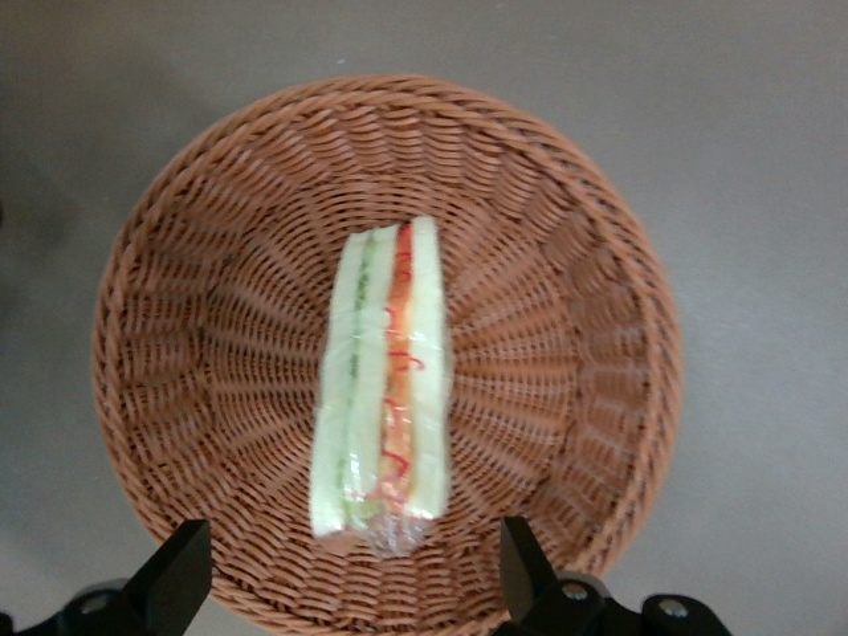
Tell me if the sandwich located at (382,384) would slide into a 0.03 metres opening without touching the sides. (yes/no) No
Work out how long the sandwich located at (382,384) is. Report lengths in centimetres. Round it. Somewhere around 15 centimetres.
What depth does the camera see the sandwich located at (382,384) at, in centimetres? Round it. Around 21 centimetres.
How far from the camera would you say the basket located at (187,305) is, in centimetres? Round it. It's roughly 29 centimetres from the lens.
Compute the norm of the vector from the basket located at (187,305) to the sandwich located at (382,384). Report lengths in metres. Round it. I get 0.15 metres.
